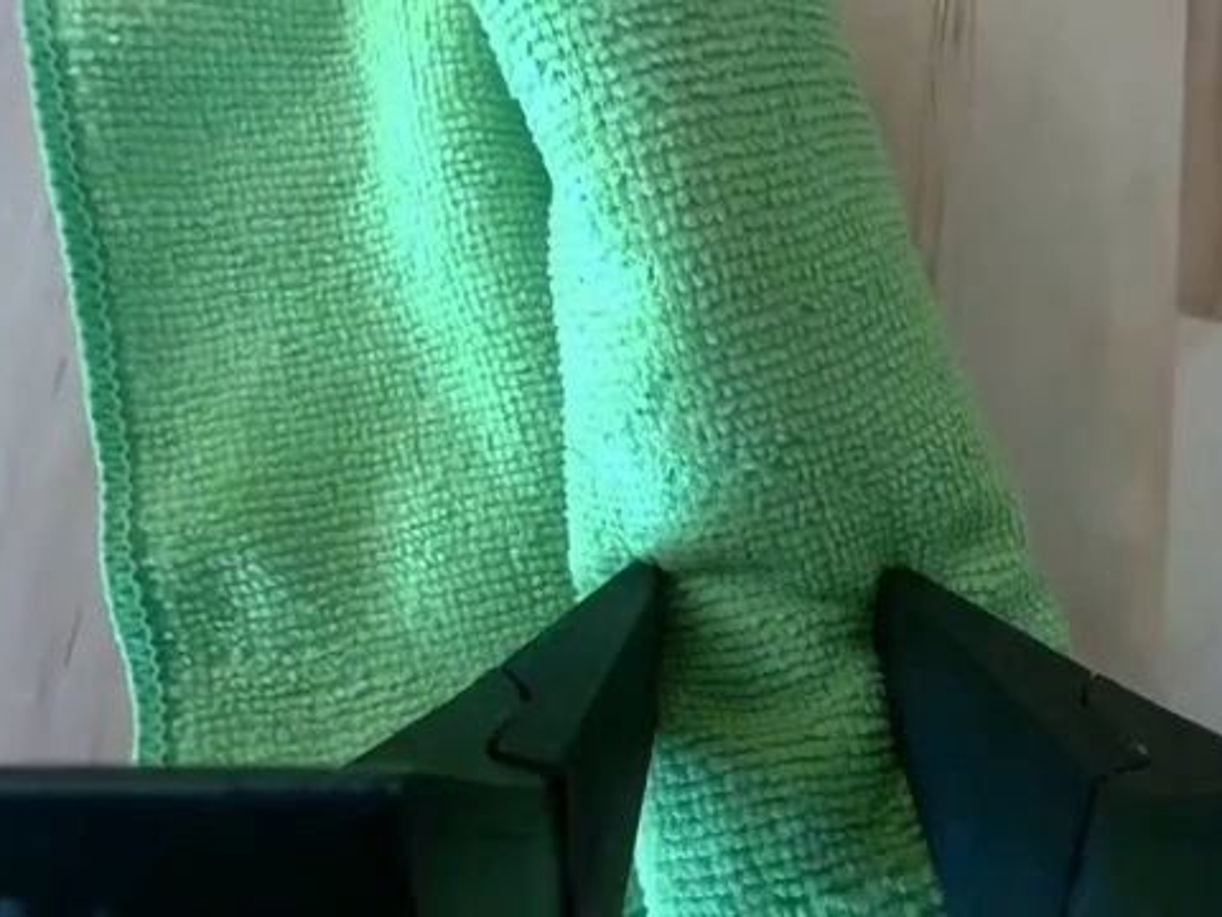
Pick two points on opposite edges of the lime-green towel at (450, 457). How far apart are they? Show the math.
Physical size ≈ 12.1 cm
Opposite edges: (100, 457), (989, 457)
Size in pixels = 989 - 100 = 889 px
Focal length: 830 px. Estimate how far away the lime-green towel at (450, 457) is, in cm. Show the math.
Distance = focal length × physical size / size in pixels = 830 × 12.1 / 889 = 11.3 cm
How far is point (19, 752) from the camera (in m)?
0.11
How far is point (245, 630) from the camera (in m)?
0.11
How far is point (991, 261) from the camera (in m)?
0.13
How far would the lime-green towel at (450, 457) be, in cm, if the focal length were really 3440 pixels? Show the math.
Distance = focal length × physical size / size in pixels = 3440 × 12.1 / 889 = 46.8 cm
